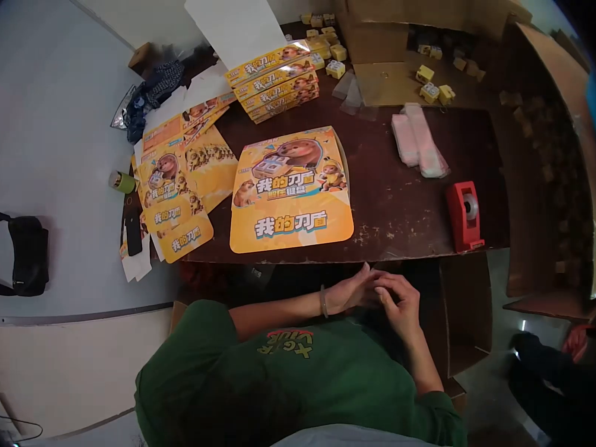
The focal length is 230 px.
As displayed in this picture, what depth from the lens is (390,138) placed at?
514 mm

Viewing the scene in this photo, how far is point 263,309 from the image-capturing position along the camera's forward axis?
1.374 feet

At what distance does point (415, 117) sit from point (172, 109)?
756 mm

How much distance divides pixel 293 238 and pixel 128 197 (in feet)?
2.340

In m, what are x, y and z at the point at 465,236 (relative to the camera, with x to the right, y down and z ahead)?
(0.360, 0.030, 0.392)

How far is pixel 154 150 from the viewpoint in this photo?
628mm

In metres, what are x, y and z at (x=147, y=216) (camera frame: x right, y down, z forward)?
(-0.485, -0.021, 0.627)

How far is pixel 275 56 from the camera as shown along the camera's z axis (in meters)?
0.398

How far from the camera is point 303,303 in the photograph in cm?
42.9

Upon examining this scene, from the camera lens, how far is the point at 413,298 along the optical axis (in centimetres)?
35.5

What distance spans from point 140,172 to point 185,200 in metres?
0.247

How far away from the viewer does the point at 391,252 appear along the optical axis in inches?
18.93

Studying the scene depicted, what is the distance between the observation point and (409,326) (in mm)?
351

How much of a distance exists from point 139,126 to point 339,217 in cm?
74.9

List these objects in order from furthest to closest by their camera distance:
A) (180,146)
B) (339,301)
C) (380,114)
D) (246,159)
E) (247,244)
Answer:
(180,146) → (380,114) → (246,159) → (339,301) → (247,244)

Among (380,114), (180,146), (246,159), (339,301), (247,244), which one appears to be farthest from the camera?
(180,146)

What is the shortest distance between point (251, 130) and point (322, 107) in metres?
0.221

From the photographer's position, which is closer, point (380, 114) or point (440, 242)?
point (440, 242)

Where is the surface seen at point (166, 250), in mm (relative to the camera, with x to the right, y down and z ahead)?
(-389, 84, 599)

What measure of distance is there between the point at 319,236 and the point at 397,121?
387mm

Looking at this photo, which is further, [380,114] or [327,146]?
[380,114]

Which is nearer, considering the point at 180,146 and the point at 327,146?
the point at 327,146

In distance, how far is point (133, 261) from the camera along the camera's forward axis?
62.6 centimetres
